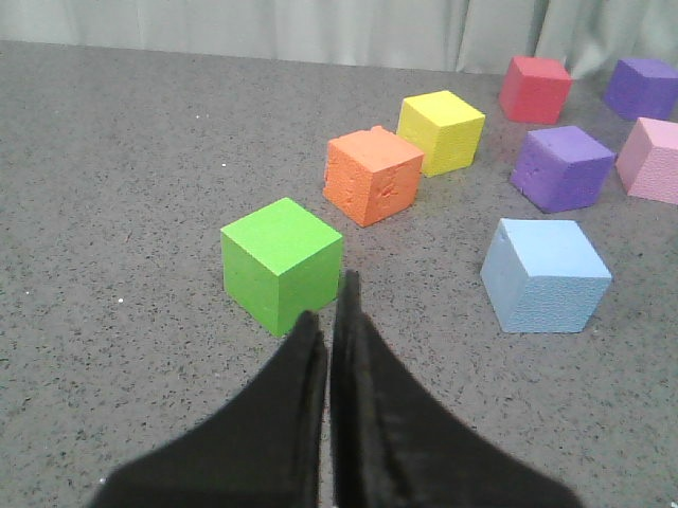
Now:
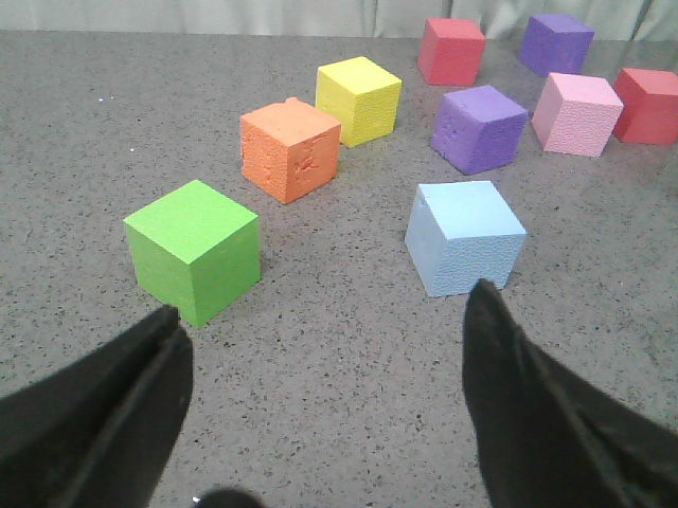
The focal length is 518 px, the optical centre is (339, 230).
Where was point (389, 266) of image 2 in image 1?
[463, 297]
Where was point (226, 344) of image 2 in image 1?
hidden
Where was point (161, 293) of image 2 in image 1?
[246, 301]
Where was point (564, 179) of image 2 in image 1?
[648, 226]
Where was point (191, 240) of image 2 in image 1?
[281, 254]
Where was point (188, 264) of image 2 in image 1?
[277, 275]
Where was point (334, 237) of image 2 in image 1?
[409, 263]
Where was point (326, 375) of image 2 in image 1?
hidden
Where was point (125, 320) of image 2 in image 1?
[211, 323]
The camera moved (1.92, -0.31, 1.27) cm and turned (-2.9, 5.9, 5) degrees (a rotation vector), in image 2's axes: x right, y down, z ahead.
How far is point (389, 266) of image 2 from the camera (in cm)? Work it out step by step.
Same point in image 1: (463, 297)
Lens distortion: small
Corrected for the turn = (463, 297) rotated by (2.9, -5.9, -5) degrees = (411, 261)
Disparity in x = 411 - 389 = 22 px
Pixels from centre = 411 - 339 = 72 px
Depth = (focal length * move right - pixels from centre * move ahead) / disparity = (518 * 1.92 - 72 * 1.27) / 22 = (994.56 - 91.44) / 22 = 903.12 / 22 = 41.1 cm
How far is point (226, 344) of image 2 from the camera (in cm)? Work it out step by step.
Same point in image 1: hidden, so can't triangulate
Estimated depth ~ 33.8 cm
